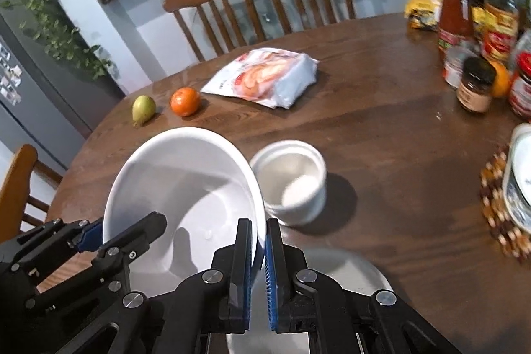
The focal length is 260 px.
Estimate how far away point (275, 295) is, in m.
0.072
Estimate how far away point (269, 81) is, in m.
0.384
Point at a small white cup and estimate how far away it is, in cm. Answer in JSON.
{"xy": [289, 170], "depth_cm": 29.9}
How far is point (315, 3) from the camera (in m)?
1.034
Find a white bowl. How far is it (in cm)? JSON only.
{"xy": [189, 176], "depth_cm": 16.0}
